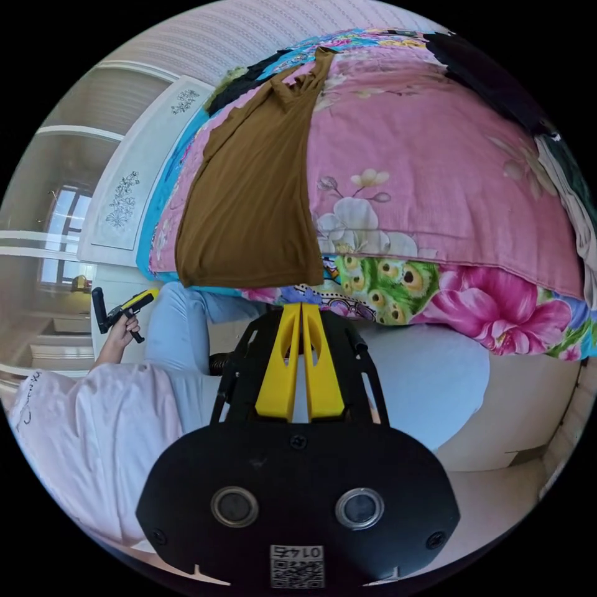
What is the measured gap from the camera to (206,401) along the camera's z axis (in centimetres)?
23.0

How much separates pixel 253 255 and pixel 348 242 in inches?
5.65

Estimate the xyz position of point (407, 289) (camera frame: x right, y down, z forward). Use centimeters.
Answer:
(10.7, -1.4, 15.3)

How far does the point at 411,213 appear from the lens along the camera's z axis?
0.442 ft

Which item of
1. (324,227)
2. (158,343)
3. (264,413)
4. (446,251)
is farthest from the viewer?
(158,343)

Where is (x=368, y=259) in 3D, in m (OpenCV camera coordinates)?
(0.073, -0.047, 0.172)

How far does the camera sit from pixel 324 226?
0.610ft

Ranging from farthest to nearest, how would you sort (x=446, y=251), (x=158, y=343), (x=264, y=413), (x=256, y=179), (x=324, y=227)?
1. (x=158, y=343)
2. (x=256, y=179)
3. (x=324, y=227)
4. (x=446, y=251)
5. (x=264, y=413)

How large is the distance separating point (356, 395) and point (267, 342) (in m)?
0.049

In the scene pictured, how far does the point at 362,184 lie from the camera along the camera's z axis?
0.514ft

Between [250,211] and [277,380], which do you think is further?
[250,211]

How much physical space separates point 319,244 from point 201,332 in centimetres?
40.7

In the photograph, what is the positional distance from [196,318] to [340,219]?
0.463 metres

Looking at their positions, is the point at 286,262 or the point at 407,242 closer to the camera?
the point at 407,242

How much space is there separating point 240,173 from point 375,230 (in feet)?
0.948

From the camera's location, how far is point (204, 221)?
328mm

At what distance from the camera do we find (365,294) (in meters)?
0.182

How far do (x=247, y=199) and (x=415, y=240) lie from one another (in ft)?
0.816

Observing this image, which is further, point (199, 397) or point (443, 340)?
point (199, 397)

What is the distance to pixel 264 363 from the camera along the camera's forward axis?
0.075 meters

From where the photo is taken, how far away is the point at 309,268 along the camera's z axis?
0.679 ft

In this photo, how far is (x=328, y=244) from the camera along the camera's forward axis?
191mm

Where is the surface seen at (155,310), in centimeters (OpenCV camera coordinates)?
(-44.8, 1.8, 44.0)
